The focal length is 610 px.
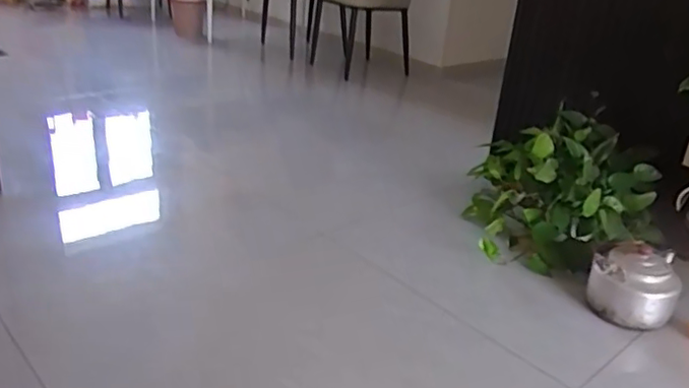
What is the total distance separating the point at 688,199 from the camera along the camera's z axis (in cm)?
159.8

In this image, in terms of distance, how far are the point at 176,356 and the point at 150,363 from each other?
0.057 m

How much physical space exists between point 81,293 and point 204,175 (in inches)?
20.94

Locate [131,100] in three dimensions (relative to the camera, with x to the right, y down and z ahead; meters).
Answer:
(-0.937, -0.415, 2.745)

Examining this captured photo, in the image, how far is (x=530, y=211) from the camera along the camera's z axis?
1647 millimetres

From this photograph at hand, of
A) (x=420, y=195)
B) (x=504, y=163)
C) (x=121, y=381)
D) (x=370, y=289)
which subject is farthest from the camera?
(x=420, y=195)

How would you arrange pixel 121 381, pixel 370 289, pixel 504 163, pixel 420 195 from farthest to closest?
pixel 420 195 → pixel 504 163 → pixel 370 289 → pixel 121 381

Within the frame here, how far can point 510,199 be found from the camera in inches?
66.90

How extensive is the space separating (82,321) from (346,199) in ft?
2.784

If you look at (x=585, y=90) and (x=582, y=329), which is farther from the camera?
(x=585, y=90)

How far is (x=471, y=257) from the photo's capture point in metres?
1.643

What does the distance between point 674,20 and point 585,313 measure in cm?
85.0

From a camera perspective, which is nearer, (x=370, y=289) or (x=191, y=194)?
(x=370, y=289)

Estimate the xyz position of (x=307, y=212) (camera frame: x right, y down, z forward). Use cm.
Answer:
(-11.4, 5.8, 191.3)

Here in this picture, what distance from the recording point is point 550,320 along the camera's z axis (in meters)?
1.440

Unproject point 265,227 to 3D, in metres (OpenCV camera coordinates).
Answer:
(-0.244, 0.102, 1.928)

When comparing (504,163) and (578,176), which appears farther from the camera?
(504,163)

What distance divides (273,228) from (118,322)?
0.558 m

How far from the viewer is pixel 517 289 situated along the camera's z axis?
153.8 centimetres

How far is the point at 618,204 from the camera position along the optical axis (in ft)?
5.231

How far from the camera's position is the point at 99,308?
5.042 ft

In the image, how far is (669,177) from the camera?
161.0cm

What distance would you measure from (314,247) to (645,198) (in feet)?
2.865
